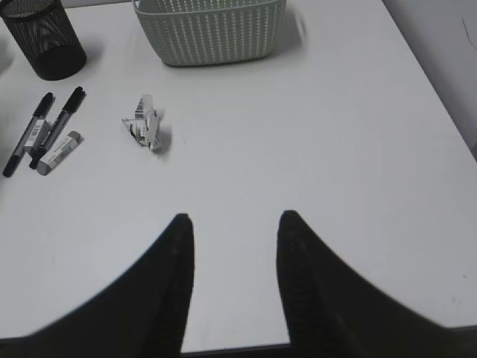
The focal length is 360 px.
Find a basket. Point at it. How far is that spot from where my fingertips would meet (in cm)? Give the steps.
Where the fingertips would meet: pixel (236, 242), depth: about 12.1 cm
Basket: pixel (189, 33), depth: about 45.9 cm
Forward = object depth - fingertip depth = 45.9 - 12.1 = 33.8 cm
Right of the fingertips: about -6.2 cm
Down from the fingertips: about -19.0 cm
Total distance = sqrt(forward^2 + right^2 + down^2) = sqrt(33.8^2 + (-6.2)^2 + (-19.0)^2) = 39.3 cm
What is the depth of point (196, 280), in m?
0.328
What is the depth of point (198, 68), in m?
0.509
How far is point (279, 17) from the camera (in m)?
0.462
